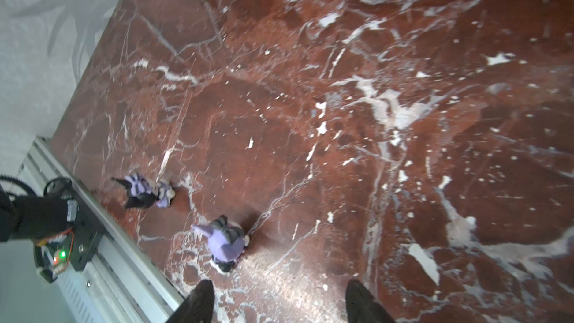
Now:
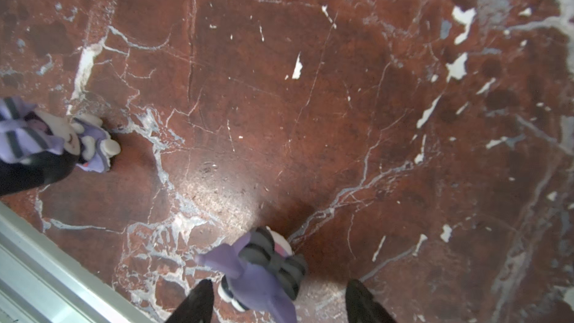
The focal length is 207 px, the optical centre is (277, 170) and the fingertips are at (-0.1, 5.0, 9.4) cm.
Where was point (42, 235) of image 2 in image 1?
[136, 245]
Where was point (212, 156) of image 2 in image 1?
[214, 191]
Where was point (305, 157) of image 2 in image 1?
[255, 185]
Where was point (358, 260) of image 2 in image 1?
[285, 240]
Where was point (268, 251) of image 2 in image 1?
[222, 223]
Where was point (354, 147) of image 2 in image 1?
[278, 176]
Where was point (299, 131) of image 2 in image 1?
[252, 172]
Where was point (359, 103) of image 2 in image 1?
[278, 154]
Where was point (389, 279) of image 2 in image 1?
[302, 251]
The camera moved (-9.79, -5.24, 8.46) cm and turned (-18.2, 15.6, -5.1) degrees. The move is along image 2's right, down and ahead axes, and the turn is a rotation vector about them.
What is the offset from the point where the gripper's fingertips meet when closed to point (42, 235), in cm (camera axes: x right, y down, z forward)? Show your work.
Same point in image 1: (136, 245)
Lens distortion: small
Corrected for the turn = (136, 245) rotated by (18.2, -15.6, 5.1) degrees = (40, 168)
Parallax in y = 168 − 235 = -67 px
Pixels from centre = 168 − 170 = -2 px
Depth = (focal length × move down − pixels from centre × move ahead) / parallax = (207 × (-5.24) − (-2) × 8.46) / (-67) = (-1084.68 − (-16.92)) / (-67) = -1067.76 / (-67) = 15.9 cm
Right of the camera ≈ -18.1 cm
Down from the camera ≈ 4.6 cm
Offset = (right, down, depth) − fingertips = (-18.1, 4.6, 15.9) − (-0.1, 5.0, 9.4) = (-18.0, -0.4, 6.5) cm
Between the fingers? no
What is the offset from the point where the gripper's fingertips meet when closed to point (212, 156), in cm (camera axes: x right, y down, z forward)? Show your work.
Same point in image 1: (214, 191)
Lens distortion: small
Corrected for the turn = (214, 191) rotated by (18.2, -15.6, 5.1) degrees = (143, 113)
Parallax in x = 143 − 212 = -69 px
Pixels from centre = 143 − 277 = -134 px
Depth = (focal length × move right − pixels from centre × move ahead) / parallax = (207 × (-9.79) − (-134) × 8.46) / (-69) = (-2026.53 − (-1133.64)) / (-69) = -892.89 / (-69) = 12.9 cm
Right of the camera = (x − centre x) × depth / focal length = (212 − 277) × 12.9 / 207 = -4.1 cm
Down from the camera = (y − centre y) × depth / focal length = (156 − 170) × 12.9 / 207 = -0.9 cm
Offset = (right, down, depth) − fingertips = (-4.1, -0.9, 12.9) − (-0.1, 5.0, 9.4) = (-4.0, -5.9, 3.5) cm
Between the fingers? no
